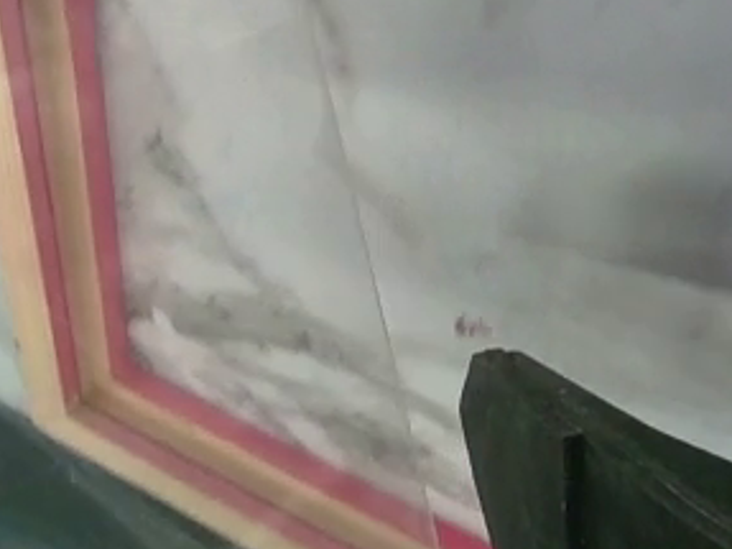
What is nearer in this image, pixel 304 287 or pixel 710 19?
pixel 710 19

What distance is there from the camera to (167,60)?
0.614ft

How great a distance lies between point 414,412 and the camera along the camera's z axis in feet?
0.71

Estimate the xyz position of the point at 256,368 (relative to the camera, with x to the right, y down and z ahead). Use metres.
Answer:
(-0.026, 0.022, 0.234)

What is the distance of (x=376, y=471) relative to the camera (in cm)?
23.6

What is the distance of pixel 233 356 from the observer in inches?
9.25

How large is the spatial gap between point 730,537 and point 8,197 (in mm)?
165

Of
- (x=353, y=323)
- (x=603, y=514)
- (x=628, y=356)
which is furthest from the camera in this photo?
(x=353, y=323)

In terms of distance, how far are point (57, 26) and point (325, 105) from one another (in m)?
0.05

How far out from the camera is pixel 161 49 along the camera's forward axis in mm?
186

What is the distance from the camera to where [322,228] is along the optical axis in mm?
195

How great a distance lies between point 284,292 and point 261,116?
0.141ft

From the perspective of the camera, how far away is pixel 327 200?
0.19 meters

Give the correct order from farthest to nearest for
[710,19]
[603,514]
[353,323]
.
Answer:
[353,323]
[710,19]
[603,514]

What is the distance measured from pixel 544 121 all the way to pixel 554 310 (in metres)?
0.04

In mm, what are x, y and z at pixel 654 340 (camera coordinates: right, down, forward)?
(47, 11, 175)

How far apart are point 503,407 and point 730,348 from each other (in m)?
0.05

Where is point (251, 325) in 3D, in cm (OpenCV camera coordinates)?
(-2.6, 1.1, 22.5)

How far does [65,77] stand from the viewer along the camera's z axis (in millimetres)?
190

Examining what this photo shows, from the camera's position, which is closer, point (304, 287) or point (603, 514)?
point (603, 514)

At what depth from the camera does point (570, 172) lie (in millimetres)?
162

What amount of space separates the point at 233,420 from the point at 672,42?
148 millimetres

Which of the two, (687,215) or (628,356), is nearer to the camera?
(687,215)
